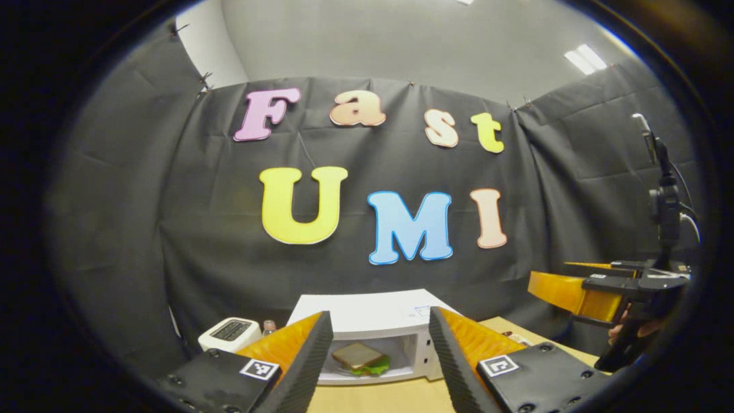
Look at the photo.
Is the surface at (507, 172) more distant from the camera than 0.5 m?
1: No 2: Yes
2
Please report the distance between the lens and the surface at (468, 307).
1: 0.368 m 2: 0.177 m 3: 0.766 m
3
The surface at (425, 356) vs the surface at (265, 85), which is nearer the lens?
1: the surface at (425, 356) 2: the surface at (265, 85)
1
